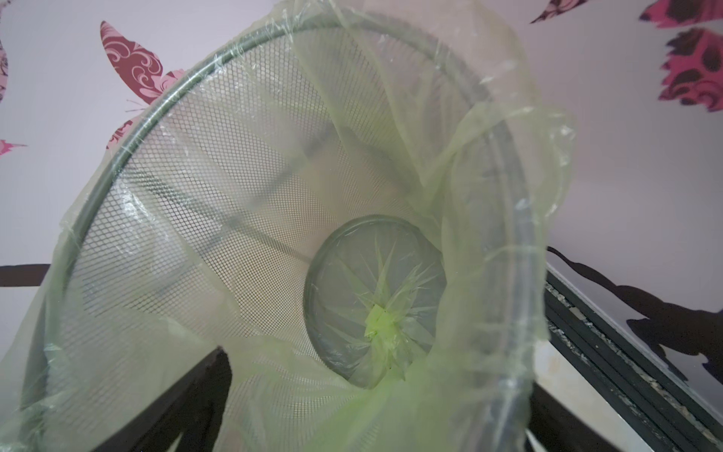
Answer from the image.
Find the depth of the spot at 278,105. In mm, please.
185 mm

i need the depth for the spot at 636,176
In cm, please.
16.1 cm

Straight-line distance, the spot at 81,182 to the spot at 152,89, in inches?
6.7 in

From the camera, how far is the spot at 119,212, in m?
0.164 m

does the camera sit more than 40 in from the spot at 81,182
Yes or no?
no

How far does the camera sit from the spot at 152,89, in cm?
35.4 cm

